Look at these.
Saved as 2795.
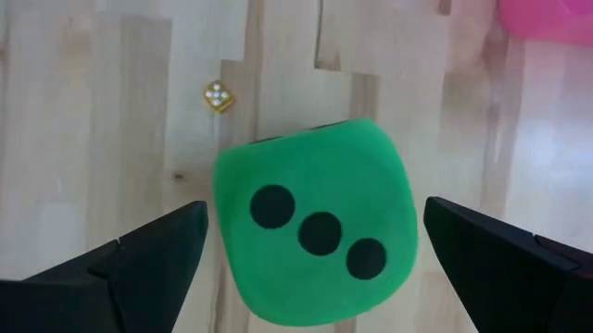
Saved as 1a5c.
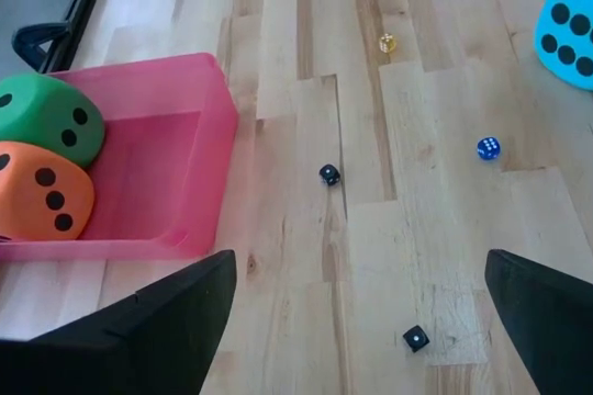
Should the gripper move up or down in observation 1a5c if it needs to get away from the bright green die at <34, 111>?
down
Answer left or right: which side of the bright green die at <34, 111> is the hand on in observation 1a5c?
right
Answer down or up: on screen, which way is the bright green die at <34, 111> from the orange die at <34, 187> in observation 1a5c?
up
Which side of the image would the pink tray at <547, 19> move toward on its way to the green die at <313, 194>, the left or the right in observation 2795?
left
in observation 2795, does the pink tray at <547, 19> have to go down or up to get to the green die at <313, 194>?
down
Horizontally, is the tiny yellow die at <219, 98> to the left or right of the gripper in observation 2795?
left
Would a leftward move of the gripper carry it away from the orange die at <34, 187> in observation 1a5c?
no
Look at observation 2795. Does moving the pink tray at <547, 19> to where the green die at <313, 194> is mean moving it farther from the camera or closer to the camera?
closer
